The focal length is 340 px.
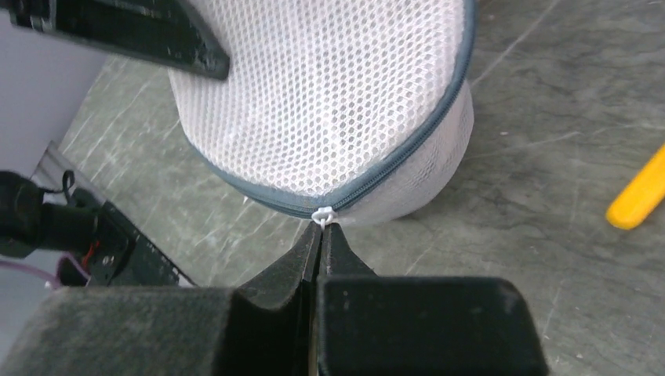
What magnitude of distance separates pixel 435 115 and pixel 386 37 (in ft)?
0.139

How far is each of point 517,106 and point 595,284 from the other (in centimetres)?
13.2

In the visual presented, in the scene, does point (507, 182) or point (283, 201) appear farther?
point (507, 182)

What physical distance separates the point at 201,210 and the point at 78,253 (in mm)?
214

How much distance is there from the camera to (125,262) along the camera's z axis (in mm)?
433

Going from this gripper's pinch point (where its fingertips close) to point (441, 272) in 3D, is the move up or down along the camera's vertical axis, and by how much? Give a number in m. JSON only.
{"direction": "down", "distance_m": 0.045}

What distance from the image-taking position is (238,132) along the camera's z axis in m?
0.173

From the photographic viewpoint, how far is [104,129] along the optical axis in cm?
56.5

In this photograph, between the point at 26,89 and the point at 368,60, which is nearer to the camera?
the point at 368,60

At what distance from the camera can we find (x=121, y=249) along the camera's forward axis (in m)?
0.433

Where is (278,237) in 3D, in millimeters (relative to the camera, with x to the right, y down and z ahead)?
(-58, 50, 330)

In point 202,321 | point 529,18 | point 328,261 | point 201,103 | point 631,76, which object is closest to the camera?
point 202,321

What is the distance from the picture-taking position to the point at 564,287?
213 mm

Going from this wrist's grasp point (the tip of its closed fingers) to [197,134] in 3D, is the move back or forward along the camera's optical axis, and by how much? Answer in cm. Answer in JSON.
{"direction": "forward", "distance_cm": 3.1}

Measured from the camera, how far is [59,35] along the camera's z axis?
0.527 feet

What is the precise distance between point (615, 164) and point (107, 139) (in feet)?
2.135

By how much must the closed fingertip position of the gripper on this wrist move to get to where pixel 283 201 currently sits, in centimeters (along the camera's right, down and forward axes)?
(-1.8, -1.2, 0.0)

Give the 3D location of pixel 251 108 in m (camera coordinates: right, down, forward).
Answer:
(-0.045, -0.040, 0.175)

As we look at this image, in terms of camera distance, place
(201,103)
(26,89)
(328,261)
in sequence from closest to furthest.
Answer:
(328,261) → (201,103) → (26,89)

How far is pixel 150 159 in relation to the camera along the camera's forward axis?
0.475 meters

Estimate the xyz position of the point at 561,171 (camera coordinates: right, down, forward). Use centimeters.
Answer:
(15.2, -1.1, 23.0)

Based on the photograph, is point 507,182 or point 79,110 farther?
point 79,110

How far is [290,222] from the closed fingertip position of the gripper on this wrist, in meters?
0.185

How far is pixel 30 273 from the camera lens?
0.536 metres

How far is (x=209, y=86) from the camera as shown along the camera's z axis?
0.187 metres

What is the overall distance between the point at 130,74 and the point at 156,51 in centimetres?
49.2

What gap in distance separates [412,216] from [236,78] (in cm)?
16.5
